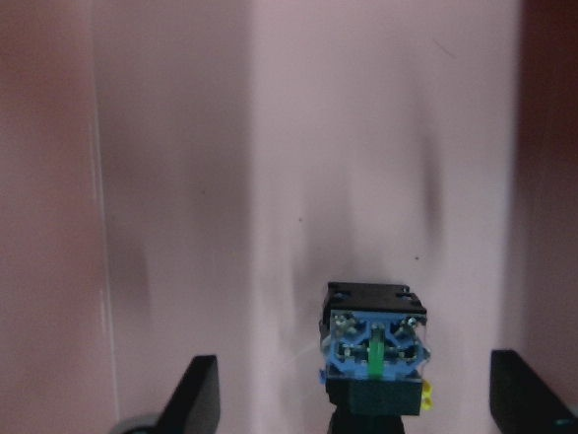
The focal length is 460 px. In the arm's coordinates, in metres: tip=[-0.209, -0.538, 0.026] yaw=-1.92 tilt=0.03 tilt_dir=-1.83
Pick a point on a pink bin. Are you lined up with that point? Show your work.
Pink bin: at (58, 207)
Where the gripper would land: (351, 363)
Gap right in the image ≈ -0.095 m
Gap up in the image ≈ 0.058 m
Image right, in the arm's axes = (cos(yaw), sin(yaw)) = (cos(-1.92), sin(-1.92)) = (-0.342, -0.940)
Image up, in the arm's axes = (-sin(yaw), cos(yaw)) = (0.940, -0.342)
Move = gap right × image right + gap up × image up = -0.095 × (-0.342, -0.940) + 0.058 × (0.940, -0.342) = (0.087, 0.069) m
Target = tip + move = (-0.209, -0.538) + (0.087, 0.069) = (-0.122, -0.469) m
Distance to move = √(0.087² + 0.069²) = 0.111 m
Lined up (within 0.02 m)? 0.111 ≥ 0.02, so no
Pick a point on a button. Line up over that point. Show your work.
Button: at (375, 350)
Where the gripper would land: (351, 363)
Gap right in the image ≈ 0.007 m
Gap up in the image ≈ 0.008 m
Image right, in the arm's axes = (cos(yaw), sin(yaw)) = (cos(-1.92), sin(-1.92)) = (-0.342, -0.940)
Image up, in the arm's axes = (-sin(yaw), cos(yaw)) = (0.940, -0.342)
Move = gap right × image right + gap up × image up = 0.007 × (-0.342, -0.940) + 0.008 × (0.940, -0.342) = (0.005, -0.009) m
Target = tip + move = (-0.209, -0.538) + (0.005, -0.009) = (-0.204, -0.547) m
Distance to move = √(0.005² + (-0.009)²) = 0.010 m
Lined up to begin with (within 0.02 m)? 0.010 < 0.02, so yes
